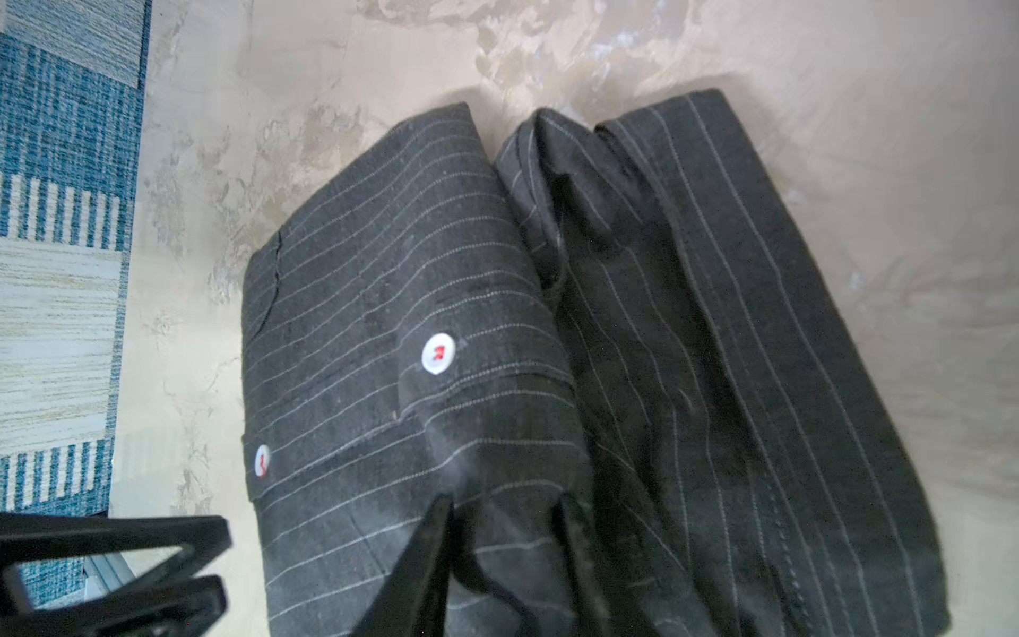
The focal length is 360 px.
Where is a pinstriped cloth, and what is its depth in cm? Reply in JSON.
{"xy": [656, 379], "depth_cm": 12.8}
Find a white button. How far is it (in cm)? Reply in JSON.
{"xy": [440, 348], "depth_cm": 10.9}
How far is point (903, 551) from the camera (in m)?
0.093
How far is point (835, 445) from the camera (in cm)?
10.2
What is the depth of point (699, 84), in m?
0.138
